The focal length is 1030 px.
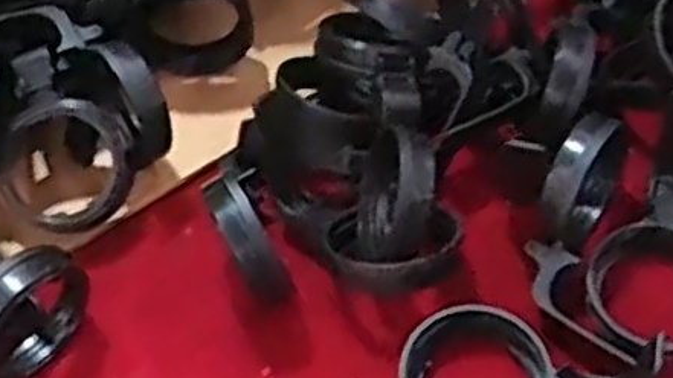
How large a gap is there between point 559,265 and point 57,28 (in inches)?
11.83

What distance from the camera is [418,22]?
1.892 ft

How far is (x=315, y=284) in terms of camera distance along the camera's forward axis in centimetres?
54.8

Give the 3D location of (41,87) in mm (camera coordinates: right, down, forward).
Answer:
(-160, -55, 566)

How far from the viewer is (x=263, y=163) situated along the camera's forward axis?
0.56 meters

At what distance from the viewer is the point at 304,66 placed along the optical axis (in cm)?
59.6

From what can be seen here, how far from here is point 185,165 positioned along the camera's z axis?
0.59m

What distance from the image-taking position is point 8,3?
1.856ft

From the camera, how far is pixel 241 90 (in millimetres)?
620

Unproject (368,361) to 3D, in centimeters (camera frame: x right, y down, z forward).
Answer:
(1.6, 8.7, 52.4)

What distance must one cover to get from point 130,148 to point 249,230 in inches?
4.06

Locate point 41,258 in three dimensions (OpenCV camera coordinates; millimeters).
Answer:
(-144, 34, 511)

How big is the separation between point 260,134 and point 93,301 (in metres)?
0.12

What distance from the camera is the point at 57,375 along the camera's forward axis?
1.724 feet

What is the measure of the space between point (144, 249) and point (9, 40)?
5.35 inches

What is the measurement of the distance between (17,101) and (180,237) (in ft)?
0.37

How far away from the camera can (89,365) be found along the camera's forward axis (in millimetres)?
530

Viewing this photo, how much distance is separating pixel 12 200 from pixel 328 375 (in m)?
0.20
